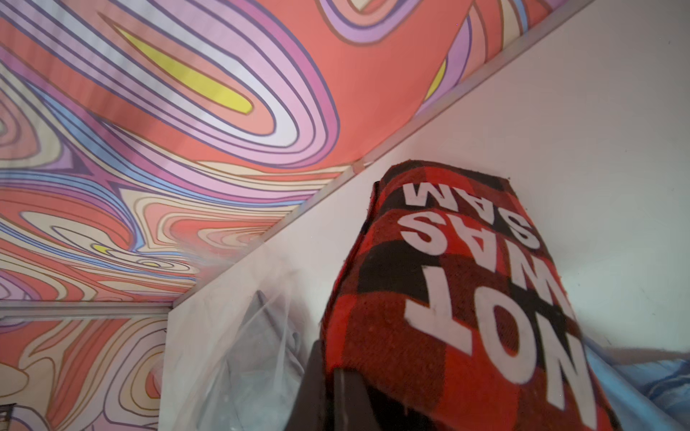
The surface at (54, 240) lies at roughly 451 millimetres from the camera.
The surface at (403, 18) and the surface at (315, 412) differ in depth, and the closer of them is the surface at (315, 412).
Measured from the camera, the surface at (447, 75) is 338 millimetres away.
